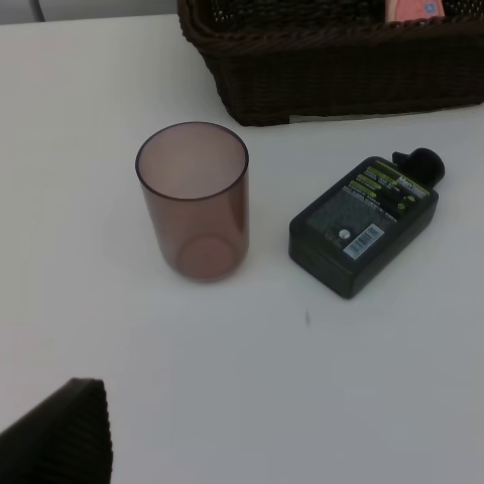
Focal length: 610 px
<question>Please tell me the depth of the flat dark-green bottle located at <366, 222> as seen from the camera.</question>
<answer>43.3 cm</answer>
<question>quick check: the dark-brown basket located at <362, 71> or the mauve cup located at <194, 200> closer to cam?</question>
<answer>The mauve cup</answer>
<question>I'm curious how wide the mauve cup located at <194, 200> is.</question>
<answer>6.5 cm</answer>
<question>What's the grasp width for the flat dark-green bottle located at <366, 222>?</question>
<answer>7.0 cm</answer>
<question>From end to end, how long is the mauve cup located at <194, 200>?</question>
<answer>10.8 cm</answer>
